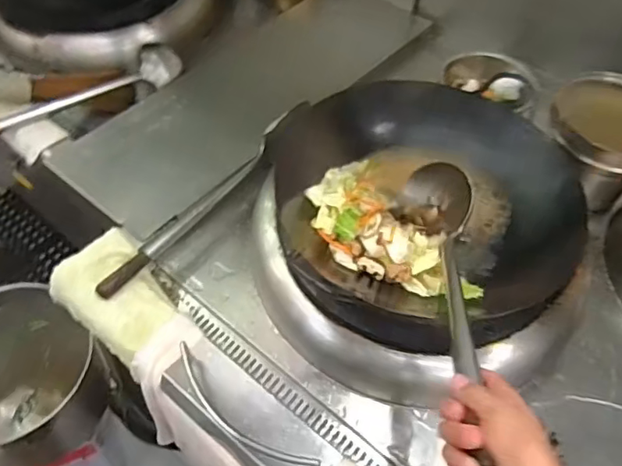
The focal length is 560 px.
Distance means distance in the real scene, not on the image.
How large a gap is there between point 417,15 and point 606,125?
21.89 inches

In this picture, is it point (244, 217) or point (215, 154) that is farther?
point (215, 154)

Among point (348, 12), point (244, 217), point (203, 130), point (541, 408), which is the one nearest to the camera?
point (541, 408)

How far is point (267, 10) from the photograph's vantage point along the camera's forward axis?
4.731 feet

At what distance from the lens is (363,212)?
82.9 cm

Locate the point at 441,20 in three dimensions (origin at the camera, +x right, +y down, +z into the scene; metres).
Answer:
(0.326, -0.532, 1.409)

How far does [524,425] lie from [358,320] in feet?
1.115

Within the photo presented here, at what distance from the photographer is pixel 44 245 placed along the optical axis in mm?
1771

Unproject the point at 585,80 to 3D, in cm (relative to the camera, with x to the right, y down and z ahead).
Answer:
(45.9, -25.5, 95.1)

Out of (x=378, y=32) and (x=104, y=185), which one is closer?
(x=104, y=185)

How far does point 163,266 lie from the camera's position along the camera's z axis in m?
0.937

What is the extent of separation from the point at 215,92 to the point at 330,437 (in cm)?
96.5

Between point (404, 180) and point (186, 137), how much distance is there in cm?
77.6

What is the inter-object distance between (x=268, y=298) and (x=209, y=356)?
0.469ft

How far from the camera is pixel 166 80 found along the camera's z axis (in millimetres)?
1150

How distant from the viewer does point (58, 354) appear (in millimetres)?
1067

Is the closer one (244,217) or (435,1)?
(244,217)

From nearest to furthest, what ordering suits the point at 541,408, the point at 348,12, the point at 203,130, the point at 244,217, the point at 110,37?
the point at 541,408, the point at 244,217, the point at 110,37, the point at 348,12, the point at 203,130

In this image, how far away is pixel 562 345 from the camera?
0.860 meters

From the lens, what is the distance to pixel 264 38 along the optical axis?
1397 mm

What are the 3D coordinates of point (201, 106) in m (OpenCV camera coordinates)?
(-0.287, -0.333, 1.462)

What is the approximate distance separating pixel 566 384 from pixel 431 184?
1.170 ft

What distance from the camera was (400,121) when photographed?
0.902 m
